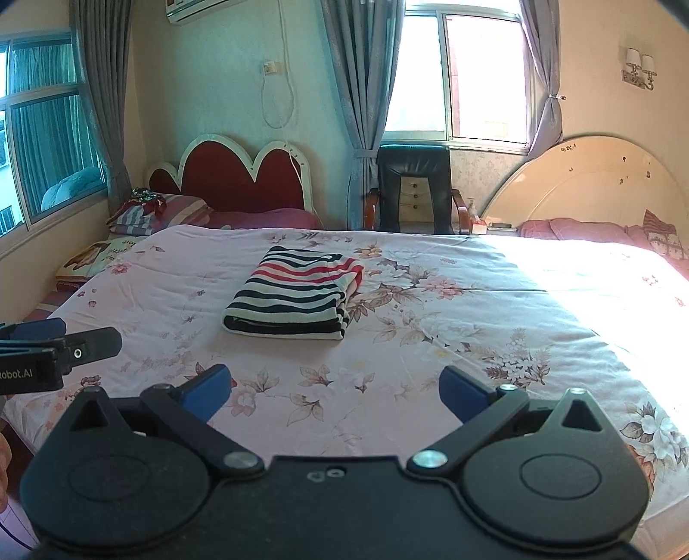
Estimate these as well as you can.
Measured from the camera, the point at (482, 241) is 2.6 ft away.
The point at (216, 83) has a depth from the camera of 5.8 ft.
The z-distance from the camera to the point at (104, 402) is 0.2 ft.
The z-distance from the camera to the point at (279, 51) is 5.3 ft.
Of the point at (553, 131) and the point at (501, 297), the camera is closer to the point at (501, 297).
The picture puts the point at (373, 175) at a depth of 6.0 ft.
